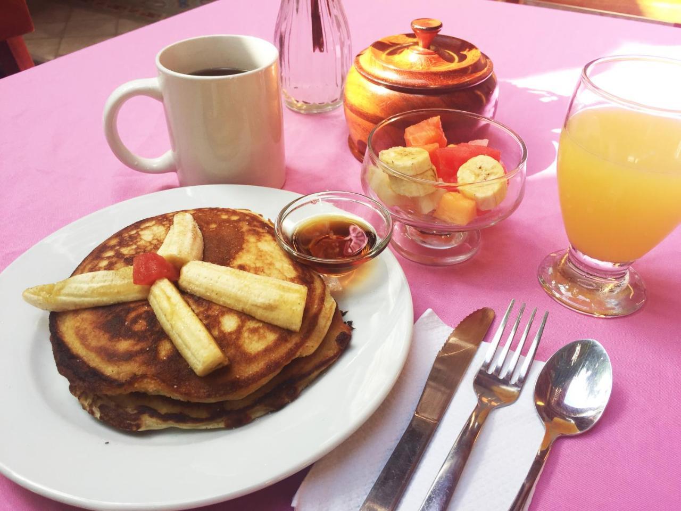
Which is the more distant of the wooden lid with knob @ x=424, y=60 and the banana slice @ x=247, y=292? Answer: the wooden lid with knob
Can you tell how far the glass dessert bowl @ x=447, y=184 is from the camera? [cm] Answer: around 44.4 cm
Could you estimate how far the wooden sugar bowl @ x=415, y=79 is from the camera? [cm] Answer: around 52.1 cm
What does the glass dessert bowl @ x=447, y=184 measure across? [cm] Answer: around 9.9 cm
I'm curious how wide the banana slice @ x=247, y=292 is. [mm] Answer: around 22 mm
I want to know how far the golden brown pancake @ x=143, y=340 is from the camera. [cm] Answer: around 39.6 cm
